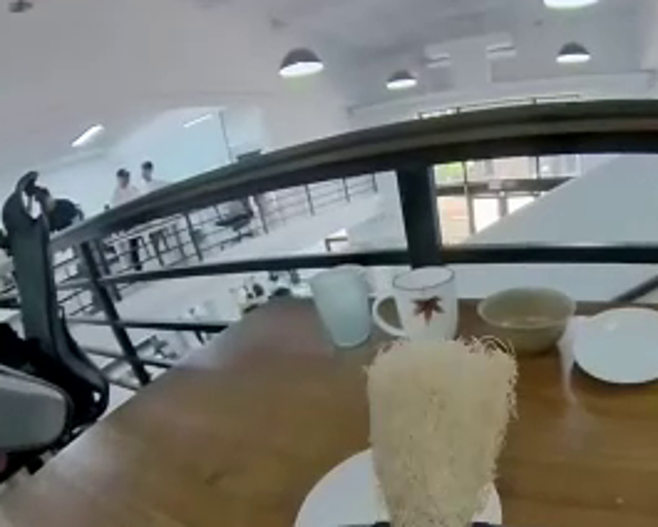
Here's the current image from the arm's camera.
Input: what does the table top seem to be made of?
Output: brown wood
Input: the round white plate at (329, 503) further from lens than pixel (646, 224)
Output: no
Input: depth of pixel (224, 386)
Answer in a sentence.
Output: It's about 51.3 centimetres away.
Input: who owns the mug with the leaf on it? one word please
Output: unknown
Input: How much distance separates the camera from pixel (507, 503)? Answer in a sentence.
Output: Pixel (507, 503) sits about 21.4 centimetres away.
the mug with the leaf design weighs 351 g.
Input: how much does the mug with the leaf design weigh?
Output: the mug with the leaf design weighs 351 g.
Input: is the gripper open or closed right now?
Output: it looks closed around the pale, fibrous thing, though the jaws are barely in view.
